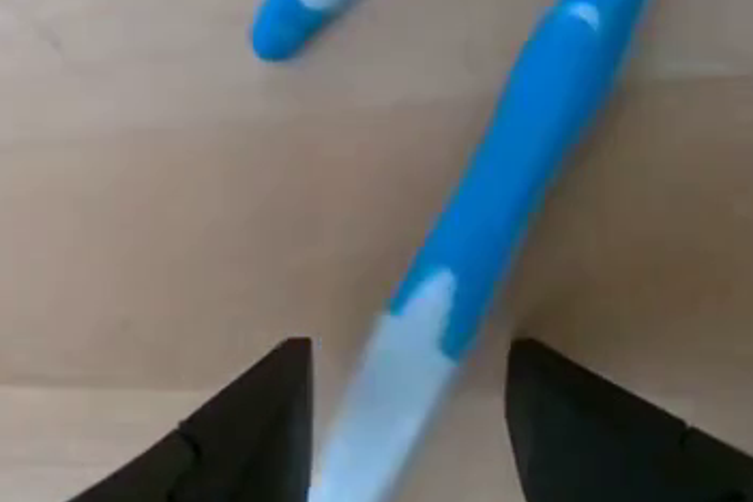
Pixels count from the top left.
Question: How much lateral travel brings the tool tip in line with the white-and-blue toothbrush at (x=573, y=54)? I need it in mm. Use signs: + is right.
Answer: +17

